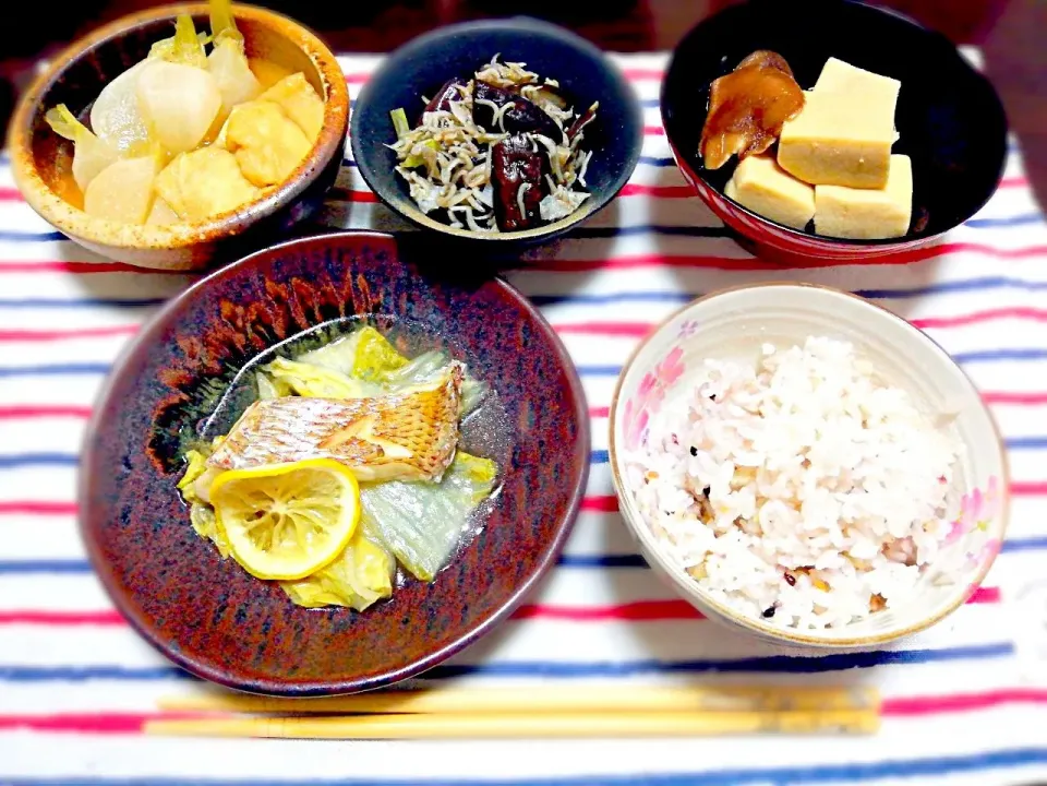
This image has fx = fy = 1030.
Prompt: What's the minimum gripper opening that fits around the lemon slice @ (287,515)? Give it in metres.
Response: 0.045 m

Prompt: Compute the real length of the pair of chopsticks @ (526,713). Give it in metres.
Response: 0.221 m

Prompt: I'd like the distance from the camera to the eggplant piece @ (515,178). Give it in metres.
Response: 0.365 m

Prompt: The wooden chopstick @ (520,725) — how wide is it in reality? Give it in metres.
Response: 0.007 m

Prompt: gripper aperture needed for the eggplant piece @ (515,178)? Give it in metres.
Response: 0.018 m

Prompt: Give the depth of the dark speckled bowl @ (211,403) relative to the camera. Give it in metres.
Response: 0.359 m

Prompt: Quick check: the dark speckled bowl @ (211,403) wider than 0.08 m? True or false?
Response: True

